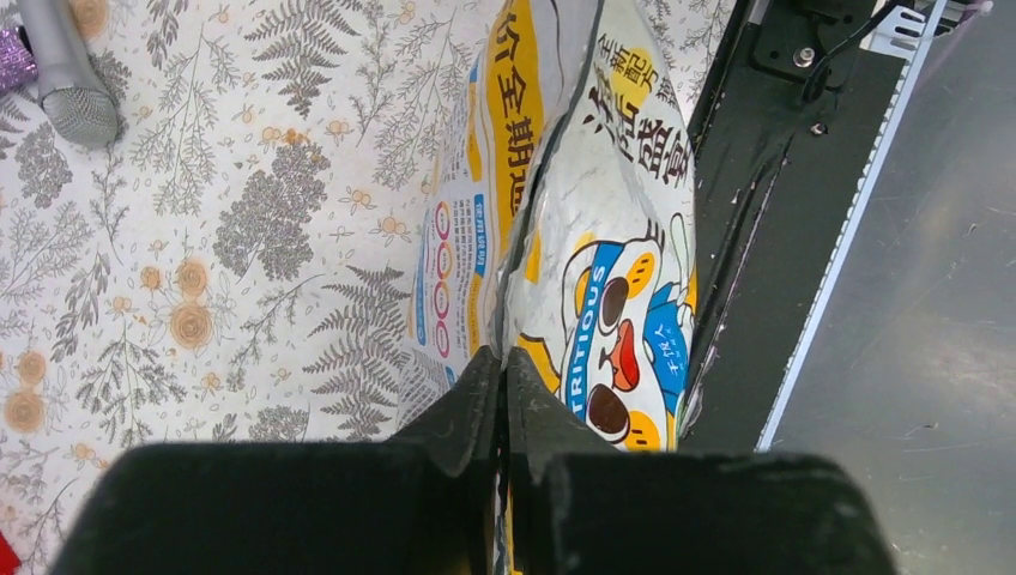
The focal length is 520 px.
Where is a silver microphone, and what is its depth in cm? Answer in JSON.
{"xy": [76, 98], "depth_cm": 40.7}
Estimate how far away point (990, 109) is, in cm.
37.3
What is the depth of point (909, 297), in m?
0.381
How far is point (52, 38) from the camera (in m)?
0.418
